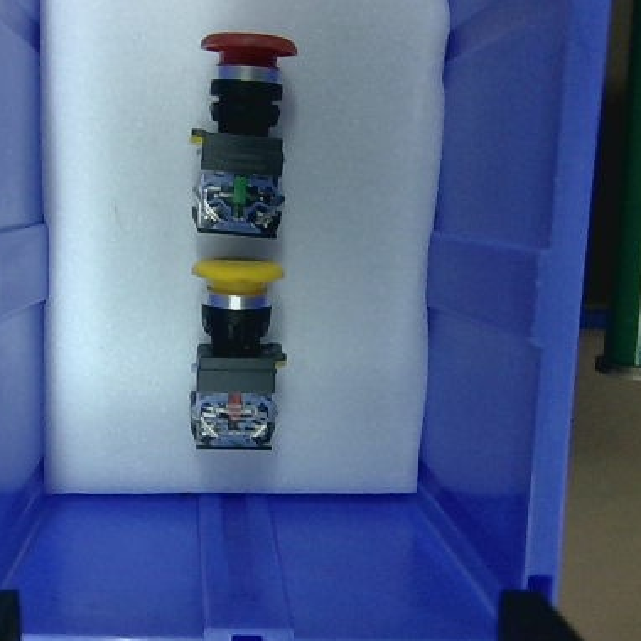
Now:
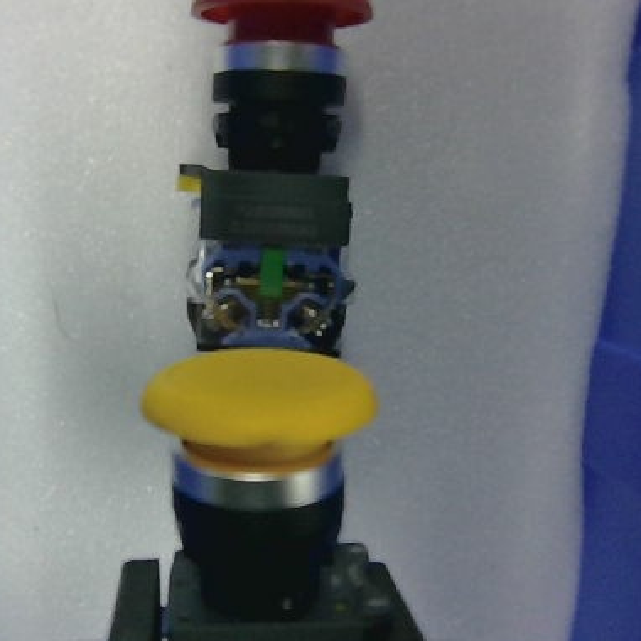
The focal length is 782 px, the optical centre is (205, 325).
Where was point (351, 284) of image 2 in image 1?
[283, 198]
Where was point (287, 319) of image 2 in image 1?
[248, 217]
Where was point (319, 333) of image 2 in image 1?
[265, 225]
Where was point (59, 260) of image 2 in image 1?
[118, 183]
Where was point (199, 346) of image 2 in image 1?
[199, 230]
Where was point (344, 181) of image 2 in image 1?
[280, 141]
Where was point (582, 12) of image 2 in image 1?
[417, 42]
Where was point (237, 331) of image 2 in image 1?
[220, 222]
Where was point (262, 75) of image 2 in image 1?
[237, 83]
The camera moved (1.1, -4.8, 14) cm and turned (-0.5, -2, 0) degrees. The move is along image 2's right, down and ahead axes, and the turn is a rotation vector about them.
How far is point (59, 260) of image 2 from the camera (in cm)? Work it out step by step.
Match in image 1: (118, 183)
Lens distortion: small
Corrected for the turn = (118, 183) rotated by (0.5, 2, 0) degrees = (145, 176)
Disparity in x = 145 − 59 = 86 px
Pixels from centre = 145 − 205 = -60 px
Depth = (focal length × move right − pixels from centre × move ahead) / disparity = (782 × 1.1 − (-60) × 14) / 86 = (860.2 − (-840)) / 86 = 1700.2 / 86 = 19.8 cm
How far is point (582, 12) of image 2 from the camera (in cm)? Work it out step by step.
Match in image 1: (417, 42)
Lens distortion: small
Corrected for the turn = (417, 42) rotated by (0.5, 2, 0) degrees = (447, 31)
Disparity in x = 447 − 582 = -135 px
Pixels from centre = 447 − 205 = 242 px
Depth = (focal length × move right − pixels from centre × move ahead) / disparity = (782 × 1.1 − 242 × 14) / (-135) = (860.2 − 3388) / (-135) = -2527.8 / (-135) = 18.7 cm
